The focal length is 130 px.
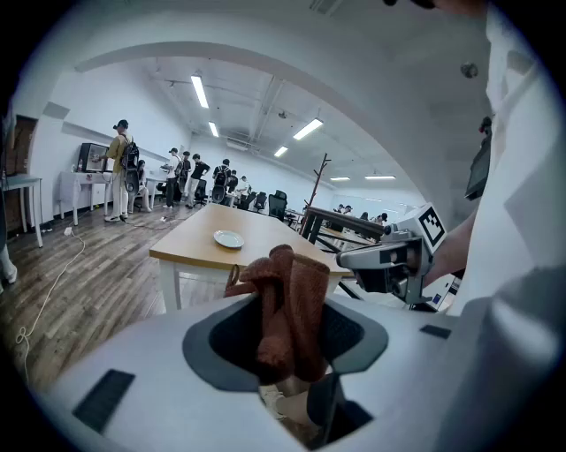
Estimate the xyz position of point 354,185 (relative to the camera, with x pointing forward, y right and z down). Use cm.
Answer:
(488.1, 286.4, -161.2)

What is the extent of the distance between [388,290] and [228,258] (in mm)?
432

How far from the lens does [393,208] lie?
141.05 inches

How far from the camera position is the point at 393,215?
354.7cm

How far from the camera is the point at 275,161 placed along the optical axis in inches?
190.92

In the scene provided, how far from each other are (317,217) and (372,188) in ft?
15.37

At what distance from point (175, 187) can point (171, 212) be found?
2.713ft

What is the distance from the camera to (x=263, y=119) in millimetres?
3149

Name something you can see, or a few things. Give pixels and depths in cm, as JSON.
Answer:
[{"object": "cloth", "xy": [287, 304], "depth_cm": 8.2}]

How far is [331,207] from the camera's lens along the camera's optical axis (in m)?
5.22

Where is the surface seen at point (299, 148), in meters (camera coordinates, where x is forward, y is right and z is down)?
(4.264, 0.575, -2.698)

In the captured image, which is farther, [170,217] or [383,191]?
[383,191]

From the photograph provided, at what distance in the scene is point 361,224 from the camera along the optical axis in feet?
2.33

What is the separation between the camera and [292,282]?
0.08 meters

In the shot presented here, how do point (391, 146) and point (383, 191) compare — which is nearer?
point (391, 146)

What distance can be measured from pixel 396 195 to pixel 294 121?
390.8 cm

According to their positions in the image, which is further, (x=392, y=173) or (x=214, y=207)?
(x=392, y=173)

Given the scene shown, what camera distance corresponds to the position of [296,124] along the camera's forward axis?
3.05m
